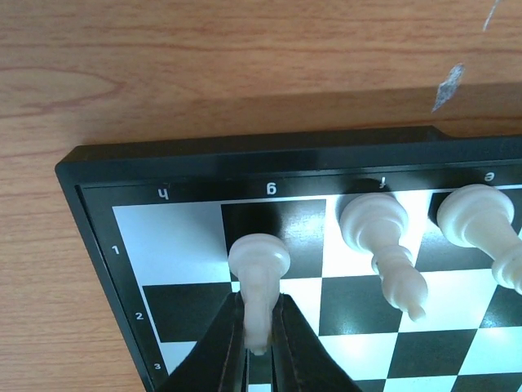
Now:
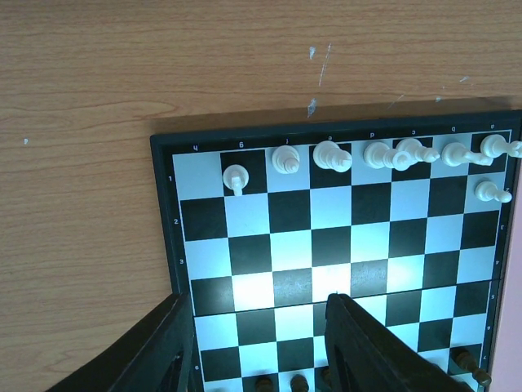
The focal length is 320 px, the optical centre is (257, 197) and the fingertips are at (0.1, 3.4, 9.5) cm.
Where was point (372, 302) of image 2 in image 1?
out of view
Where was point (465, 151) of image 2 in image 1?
out of view
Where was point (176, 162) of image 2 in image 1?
[123, 220]
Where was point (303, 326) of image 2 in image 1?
out of view
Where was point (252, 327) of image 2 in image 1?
out of view
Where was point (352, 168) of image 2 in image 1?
out of view
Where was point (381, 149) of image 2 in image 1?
out of view
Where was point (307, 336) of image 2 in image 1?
out of view
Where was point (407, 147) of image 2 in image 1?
out of view
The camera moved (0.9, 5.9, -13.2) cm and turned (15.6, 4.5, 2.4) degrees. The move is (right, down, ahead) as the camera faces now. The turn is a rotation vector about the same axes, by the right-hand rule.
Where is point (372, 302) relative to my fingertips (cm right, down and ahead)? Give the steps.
In image 1: out of view, so can't triangulate
Depth ≈ 26.4 cm
Right of the camera = (x − centre x) × depth ÷ focal length = (372 − 257) × 26.4 ÷ 320 = 9.5 cm
Down from the camera = (y − centre y) × depth ÷ focal length = (302 − 197) × 26.4 ÷ 320 = 8.7 cm
Offset = (right, down, depth) − fingertips = (9.5, 8.7, 26.4) − (0.1, 3.4, 9.5) = (9.4, 5.3, 16.9) cm
Between the fingers? no
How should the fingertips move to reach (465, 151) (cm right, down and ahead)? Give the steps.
In image 1: out of view, so can't triangulate
Depth ≈ 22.9 cm
Right of the camera = (x − centre x) × depth ÷ focal length = (465 − 257) × 22.9 ÷ 320 = 14.9 cm
Down from the camera = (y − centre y) × depth ÷ focal length = (151 − 197) × 22.9 ÷ 320 = -3.3 cm
Offset = (right, down, depth) − fingertips = (14.9, -3.3, 22.9) − (0.1, 3.4, 9.5) = (14.8, -6.7, 13.4) cm
Between the fingers? no
